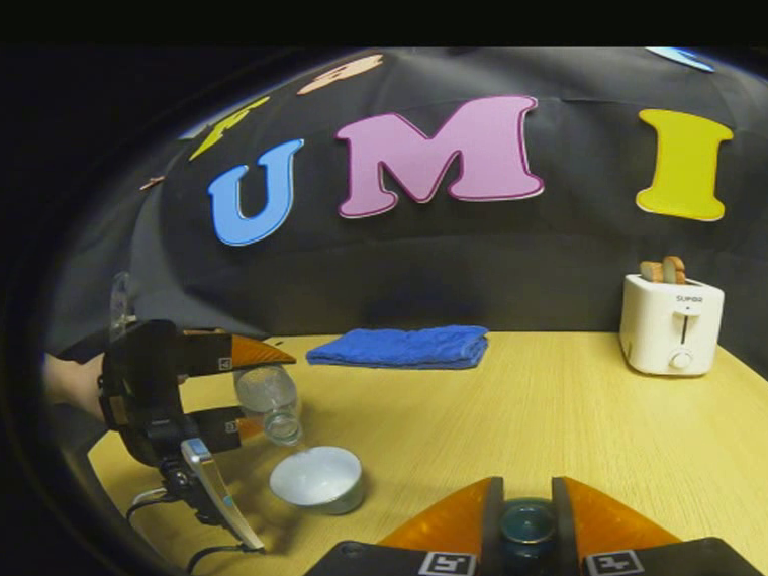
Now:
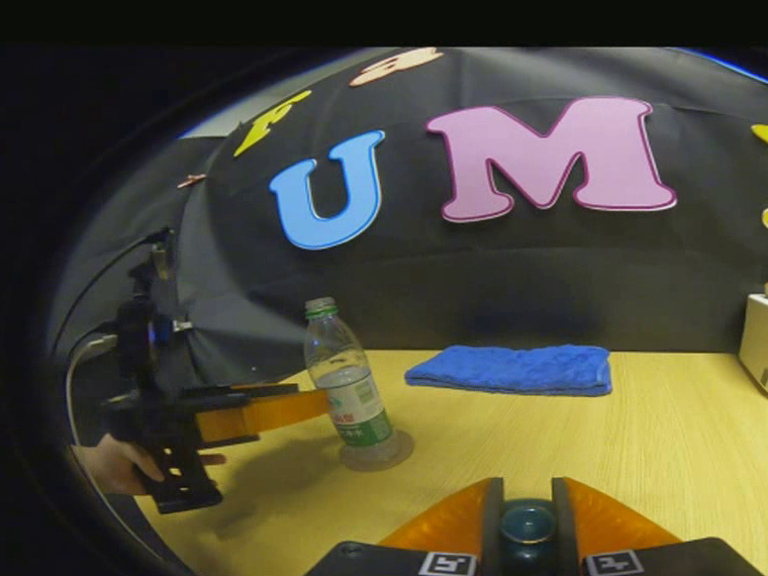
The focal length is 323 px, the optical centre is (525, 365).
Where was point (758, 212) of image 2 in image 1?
[632, 195]
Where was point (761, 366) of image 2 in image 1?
[628, 341]
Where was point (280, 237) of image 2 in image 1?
[212, 235]
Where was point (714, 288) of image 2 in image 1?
[589, 269]
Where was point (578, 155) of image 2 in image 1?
[456, 153]
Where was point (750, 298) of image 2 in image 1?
[626, 278]
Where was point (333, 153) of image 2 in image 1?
[261, 159]
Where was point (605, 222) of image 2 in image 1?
[479, 212]
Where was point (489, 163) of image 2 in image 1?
[380, 165]
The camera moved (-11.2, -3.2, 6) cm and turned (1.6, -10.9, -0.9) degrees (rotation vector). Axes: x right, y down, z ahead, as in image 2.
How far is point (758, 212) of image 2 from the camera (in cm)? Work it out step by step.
Same point in image 1: (632, 195)
Lens distortion: too large to triangulate
Depth ≈ 39.1 cm
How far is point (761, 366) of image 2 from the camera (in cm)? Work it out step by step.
Same point in image 1: (628, 341)
Lens distortion: too large to triangulate
Depth ≈ 43.3 cm
